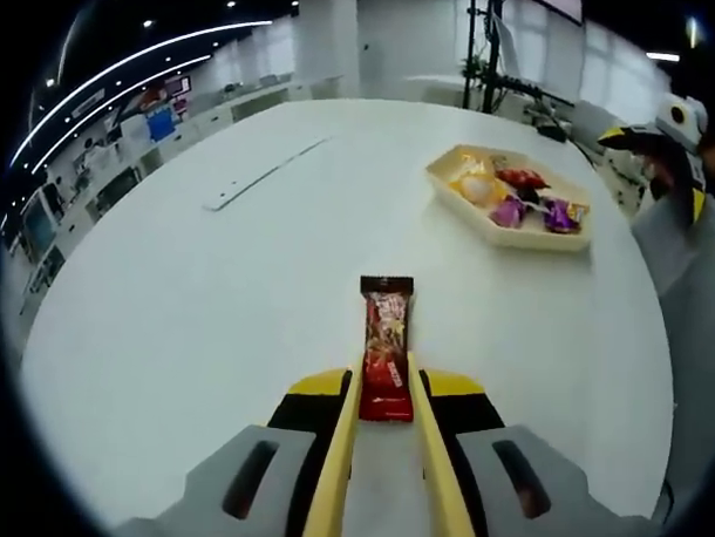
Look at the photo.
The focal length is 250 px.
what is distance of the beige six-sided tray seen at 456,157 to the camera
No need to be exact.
Roughly 289 millimetres

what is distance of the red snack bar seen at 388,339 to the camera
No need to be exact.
Roughly 148 millimetres

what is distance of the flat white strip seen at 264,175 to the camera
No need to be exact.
Roughly 350 millimetres

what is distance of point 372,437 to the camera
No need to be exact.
Roughly 115 millimetres

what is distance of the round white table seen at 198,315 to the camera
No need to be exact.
Roughly 181 millimetres

